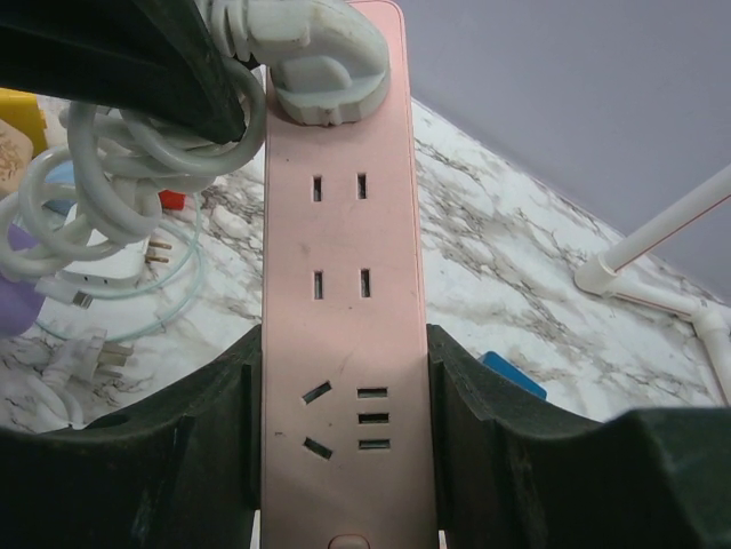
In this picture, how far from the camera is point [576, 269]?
around 55.3 cm
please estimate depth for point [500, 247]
around 52.1 cm
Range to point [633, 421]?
around 3.9 cm
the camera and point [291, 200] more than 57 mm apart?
yes
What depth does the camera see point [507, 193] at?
around 58.4 cm
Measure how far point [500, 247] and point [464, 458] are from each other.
around 45.7 cm
